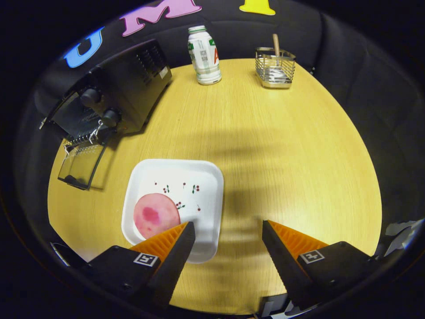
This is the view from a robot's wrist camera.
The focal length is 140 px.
Operator: Let me know the depth of pixel <269, 236>. Use a full sentence.
Robot: Looking through the camera, pixel <269, 236> is about 10.8 cm away.
Operator: between pixel <217, 221> and the wooden table located at <287, 155> which is further from camera
Use a full sentence.
Robot: When pixel <217, 221> and the wooden table located at <287, 155> are compared by camera distance, the farther is the wooden table located at <287, 155>.
Operator: From this vantage point, how far off is the black toaster oven located at <118, 90>? Use a full sentence.
Robot: The distance from the camera to the black toaster oven located at <118, 90> is 17.9 cm.
Operator: Check which of pixel <165, 188> and pixel <168, 145> is farther from the camera. Use a full sentence.
Robot: Of pixel <165, 188> and pixel <168, 145>, the one sitting further away is pixel <168, 145>.
Operator: The white square plate located at <204, 185> and pixel <115, 167>: which is further from the camera? Use a full sentence.
Robot: Ranking the white square plate located at <204, 185> and pixel <115, 167> by depth, the farther comes out as pixel <115, 167>.
Operator: How much distance separates the camera from pixel <306, 137>? Use a full sentence.
Robot: From the viewpoint of this photo, pixel <306, 137> is 20.8 cm away.
